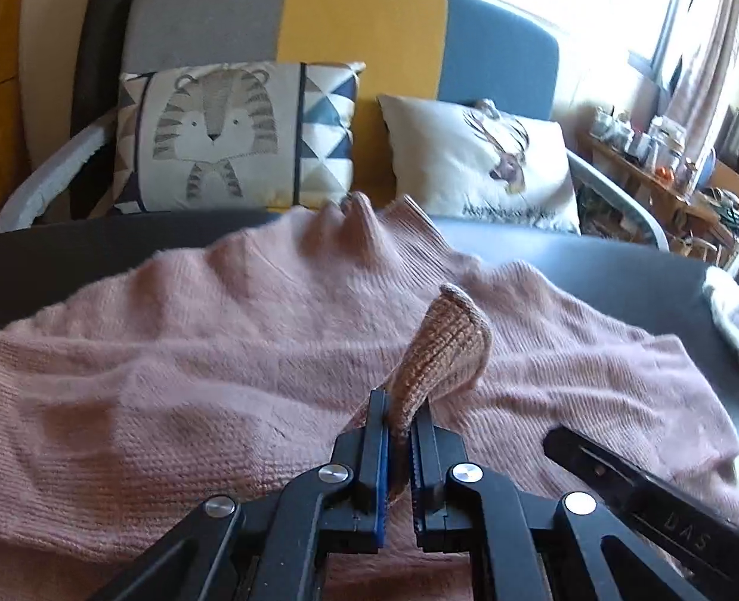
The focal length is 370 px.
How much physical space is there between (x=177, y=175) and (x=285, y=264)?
49.9cm

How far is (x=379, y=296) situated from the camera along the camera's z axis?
246 millimetres

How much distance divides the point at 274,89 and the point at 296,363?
0.606 m

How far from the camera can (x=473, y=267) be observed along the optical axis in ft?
0.930

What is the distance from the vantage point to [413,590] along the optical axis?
0.116m

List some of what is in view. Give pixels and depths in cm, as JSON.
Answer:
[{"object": "ribbed cuff", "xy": [448, 351], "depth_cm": 11.3}]

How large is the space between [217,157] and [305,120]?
179mm

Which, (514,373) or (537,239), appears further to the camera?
(537,239)

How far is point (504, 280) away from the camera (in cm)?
27.0

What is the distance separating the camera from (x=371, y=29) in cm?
65.1

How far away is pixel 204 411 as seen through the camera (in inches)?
5.65

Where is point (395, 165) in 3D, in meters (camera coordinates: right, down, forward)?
(0.051, -0.280, 0.729)

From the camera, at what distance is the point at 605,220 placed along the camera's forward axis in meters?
1.216

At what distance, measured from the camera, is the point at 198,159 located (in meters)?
0.596

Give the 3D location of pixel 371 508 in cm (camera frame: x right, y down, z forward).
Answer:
(0.0, 4.7, 7.3)

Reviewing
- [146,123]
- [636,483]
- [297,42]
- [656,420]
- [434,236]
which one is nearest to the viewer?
[636,483]

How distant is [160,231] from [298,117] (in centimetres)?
43.4

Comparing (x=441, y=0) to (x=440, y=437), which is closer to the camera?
(x=440, y=437)
